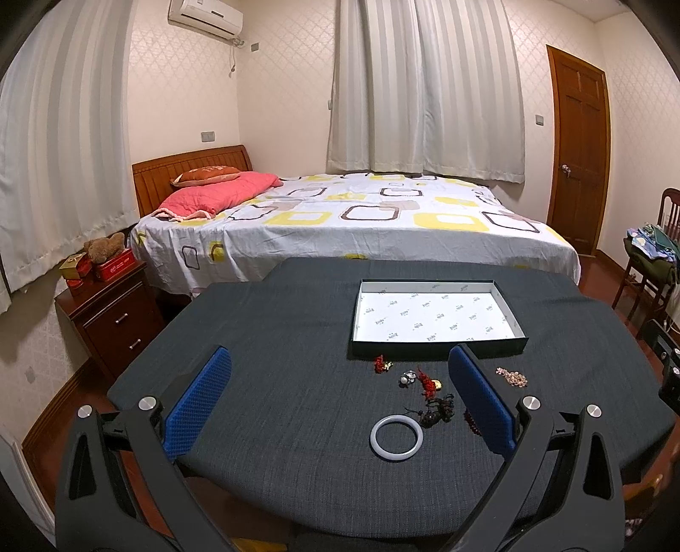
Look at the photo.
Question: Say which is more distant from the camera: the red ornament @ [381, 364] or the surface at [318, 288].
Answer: The surface at [318, 288].

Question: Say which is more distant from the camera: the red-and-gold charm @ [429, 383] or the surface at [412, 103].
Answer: The surface at [412, 103].

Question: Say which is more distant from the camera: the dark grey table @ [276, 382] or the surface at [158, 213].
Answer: The surface at [158, 213].

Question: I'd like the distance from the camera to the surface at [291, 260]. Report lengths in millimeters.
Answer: 850 millimeters.

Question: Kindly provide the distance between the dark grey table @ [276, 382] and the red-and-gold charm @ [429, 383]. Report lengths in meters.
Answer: 0.241 meters.

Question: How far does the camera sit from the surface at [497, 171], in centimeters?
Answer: 175.2 centimeters.

